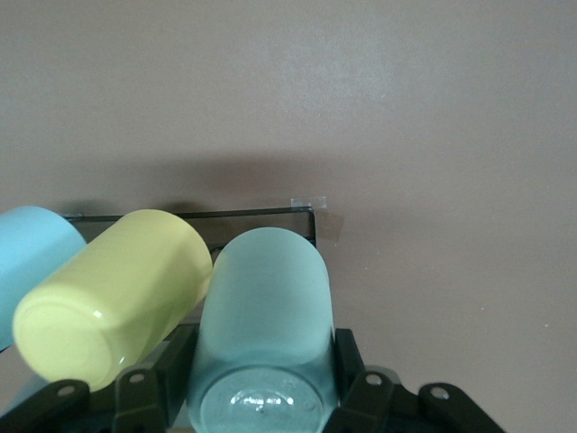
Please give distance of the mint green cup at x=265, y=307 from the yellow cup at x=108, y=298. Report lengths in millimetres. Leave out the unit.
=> 72
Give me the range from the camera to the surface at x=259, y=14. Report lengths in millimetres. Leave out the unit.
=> 259
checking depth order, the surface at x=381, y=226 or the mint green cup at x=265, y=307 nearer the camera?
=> mint green cup at x=265, y=307
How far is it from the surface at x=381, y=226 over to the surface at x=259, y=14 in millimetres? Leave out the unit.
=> 196
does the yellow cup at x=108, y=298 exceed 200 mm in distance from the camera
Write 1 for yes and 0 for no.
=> 0
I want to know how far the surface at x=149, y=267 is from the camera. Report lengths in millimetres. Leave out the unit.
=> 181
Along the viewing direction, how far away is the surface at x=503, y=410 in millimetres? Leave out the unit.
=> 362
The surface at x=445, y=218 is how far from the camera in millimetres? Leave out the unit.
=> 304
